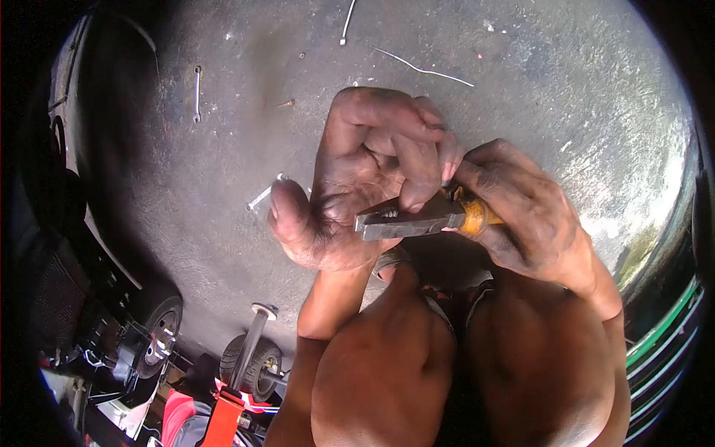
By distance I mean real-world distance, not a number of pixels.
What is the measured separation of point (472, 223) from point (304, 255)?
99 mm

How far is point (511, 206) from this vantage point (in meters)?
0.113

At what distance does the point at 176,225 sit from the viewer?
0.690 meters

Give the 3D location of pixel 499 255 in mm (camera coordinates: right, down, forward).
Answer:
(104, 20, 149)

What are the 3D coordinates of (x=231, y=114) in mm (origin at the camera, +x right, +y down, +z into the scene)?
(-288, -254, 402)

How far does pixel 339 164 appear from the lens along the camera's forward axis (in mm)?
118

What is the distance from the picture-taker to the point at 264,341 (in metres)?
1.087

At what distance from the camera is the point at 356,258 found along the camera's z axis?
14.9 cm

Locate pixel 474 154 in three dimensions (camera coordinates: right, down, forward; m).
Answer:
(0.090, -0.059, 0.159)

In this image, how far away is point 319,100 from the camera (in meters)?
0.371

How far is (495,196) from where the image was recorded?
0.119 metres

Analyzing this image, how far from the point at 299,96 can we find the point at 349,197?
0.350 metres

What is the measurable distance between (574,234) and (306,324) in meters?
0.323

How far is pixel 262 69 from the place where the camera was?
0.337 metres

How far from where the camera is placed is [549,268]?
12.2cm
